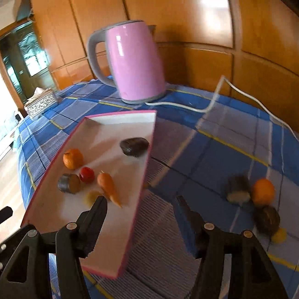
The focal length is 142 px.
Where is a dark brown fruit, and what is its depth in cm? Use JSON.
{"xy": [134, 146], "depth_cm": 22.5}
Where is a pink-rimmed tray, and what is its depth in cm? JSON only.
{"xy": [120, 129], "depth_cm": 30.8}
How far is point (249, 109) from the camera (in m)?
0.283
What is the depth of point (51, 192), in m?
0.228
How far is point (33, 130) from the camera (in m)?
0.465
